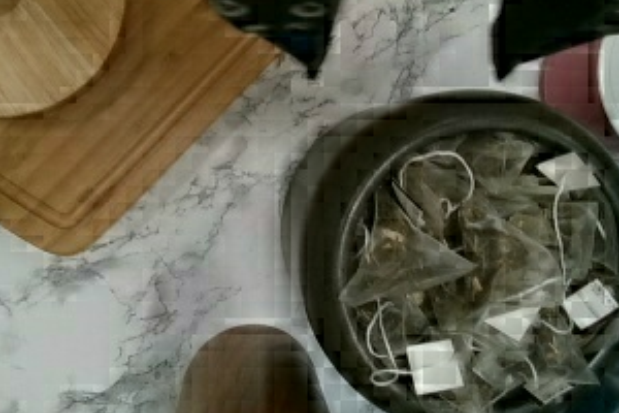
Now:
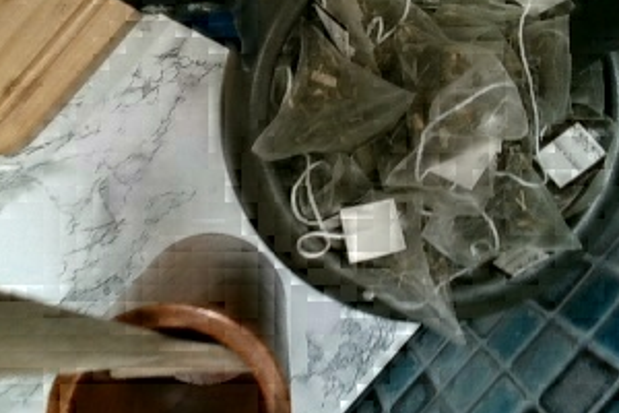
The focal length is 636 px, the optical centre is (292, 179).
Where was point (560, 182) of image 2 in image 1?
[581, 326]
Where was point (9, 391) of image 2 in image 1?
out of view
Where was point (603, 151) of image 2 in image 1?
[617, 304]
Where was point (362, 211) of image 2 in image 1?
[425, 350]
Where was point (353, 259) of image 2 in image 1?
[420, 391]
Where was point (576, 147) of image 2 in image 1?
[595, 299]
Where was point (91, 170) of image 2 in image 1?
[149, 266]
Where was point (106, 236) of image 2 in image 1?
[159, 325]
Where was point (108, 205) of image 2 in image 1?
[162, 297]
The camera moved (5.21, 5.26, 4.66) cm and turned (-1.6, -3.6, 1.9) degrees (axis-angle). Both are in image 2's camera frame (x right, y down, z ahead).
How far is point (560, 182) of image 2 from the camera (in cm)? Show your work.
Match in image 1: (581, 326)
Lens distortion: small
Without the rotation = (581, 326) rotated by (1.6, 3.6, -1.9) degrees = (633, 301)
Disparity in y = 301 - 182 = 119 px
Pixels from centre = 301 - 179 = 122 px
Depth = (focal length * move down - pixels from centre * move ahead) / disparity = (636 * 5.26 - 122 * 4.66) / 119 = (3345.36 - 568.52) / 119 = 2776.84 / 119 = 23.3 cm
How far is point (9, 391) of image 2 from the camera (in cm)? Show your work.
Match in image 1: out of view, so can't triangulate
Depth by eye ≈ 38.0 cm
